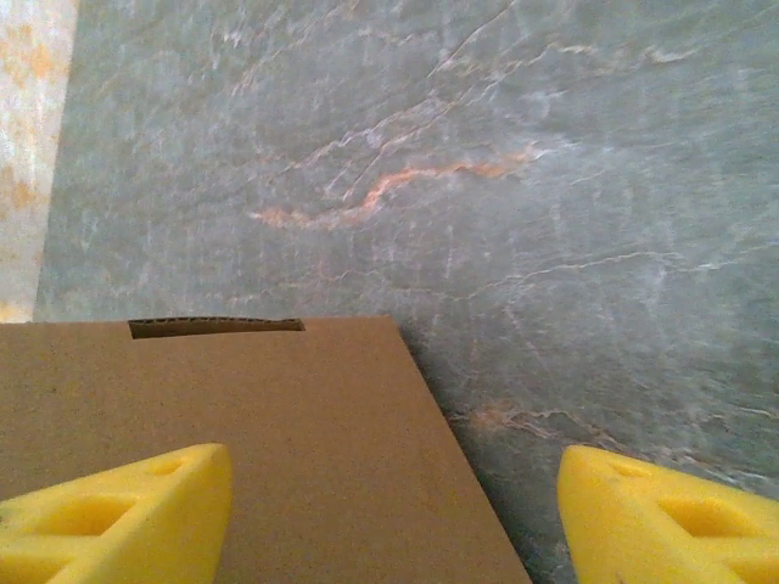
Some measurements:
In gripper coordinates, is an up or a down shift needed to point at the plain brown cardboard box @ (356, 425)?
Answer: down
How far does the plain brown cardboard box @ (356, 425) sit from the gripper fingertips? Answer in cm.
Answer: about 4.7 cm
